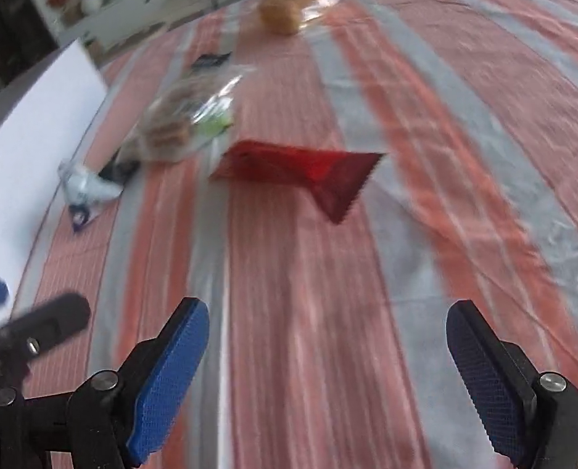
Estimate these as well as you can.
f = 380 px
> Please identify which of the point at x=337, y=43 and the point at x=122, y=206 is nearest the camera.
point at x=122, y=206
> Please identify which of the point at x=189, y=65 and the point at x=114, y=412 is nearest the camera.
point at x=114, y=412
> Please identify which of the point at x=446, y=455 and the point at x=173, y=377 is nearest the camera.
point at x=173, y=377
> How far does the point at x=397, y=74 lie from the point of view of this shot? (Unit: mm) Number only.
293
